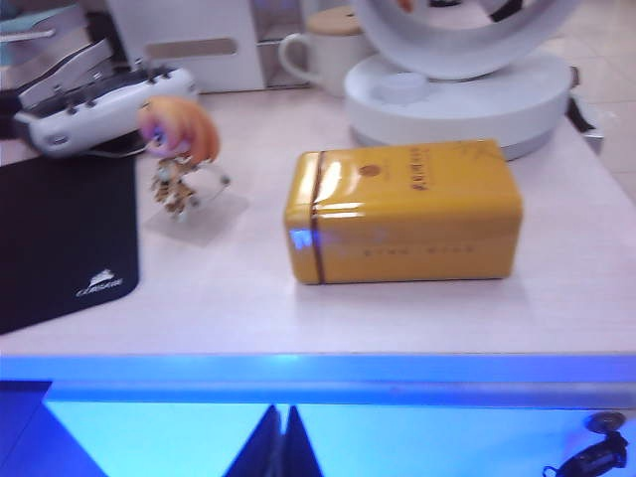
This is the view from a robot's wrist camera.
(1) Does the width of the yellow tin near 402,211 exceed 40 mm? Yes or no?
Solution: Yes
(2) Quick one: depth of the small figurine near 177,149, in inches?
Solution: Roughly 12.6 in from the viewpoint.
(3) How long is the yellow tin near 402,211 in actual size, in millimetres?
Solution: Roughly 132 mm.
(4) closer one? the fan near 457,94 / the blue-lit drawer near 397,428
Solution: Closer: the blue-lit drawer
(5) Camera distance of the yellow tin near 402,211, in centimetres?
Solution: Roughly 25.2 cm from the viewpoint.
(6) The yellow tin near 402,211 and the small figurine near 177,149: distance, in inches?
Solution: My estimate is 6.7 in.
